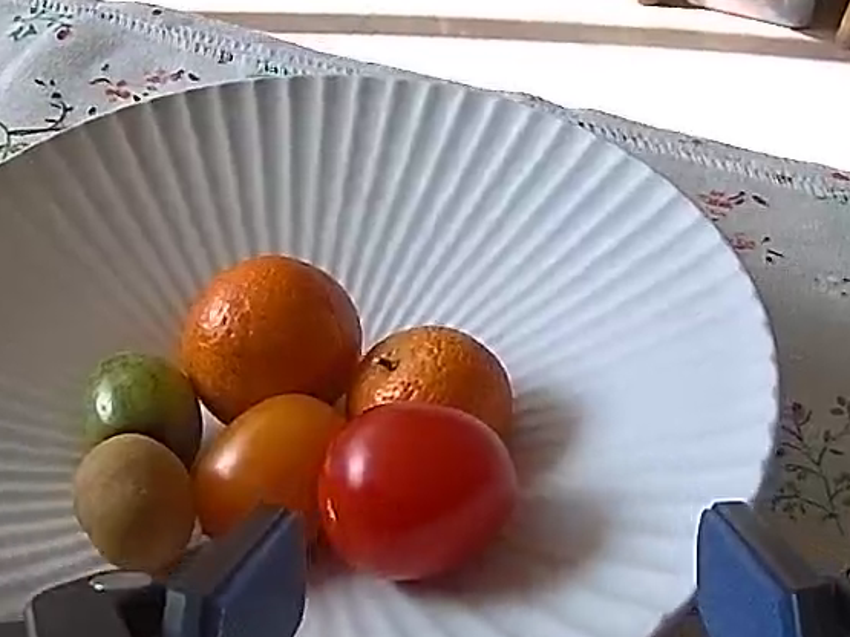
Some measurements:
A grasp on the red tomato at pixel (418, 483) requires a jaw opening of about 1.4 inches.
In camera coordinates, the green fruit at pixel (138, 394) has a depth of 9.2 inches.
